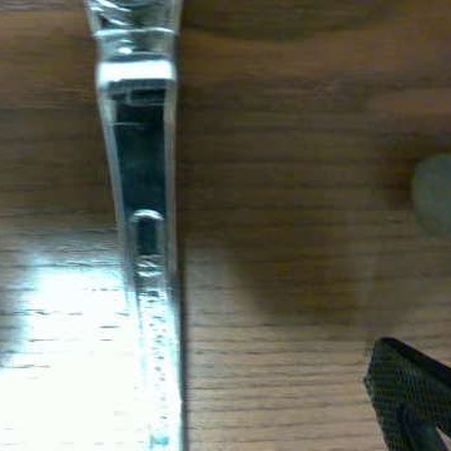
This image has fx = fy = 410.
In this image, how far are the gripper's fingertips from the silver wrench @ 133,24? 73 millimeters
